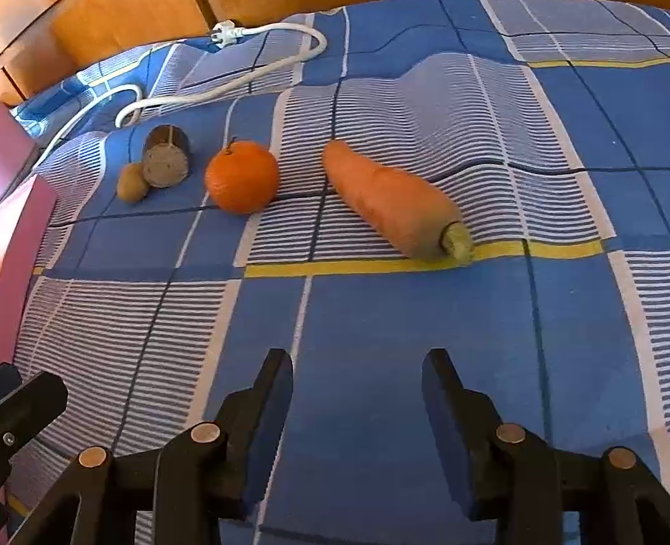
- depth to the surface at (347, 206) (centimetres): 18.6
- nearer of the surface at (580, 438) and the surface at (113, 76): surface at (580, 438)
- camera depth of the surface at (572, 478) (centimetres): 6.2
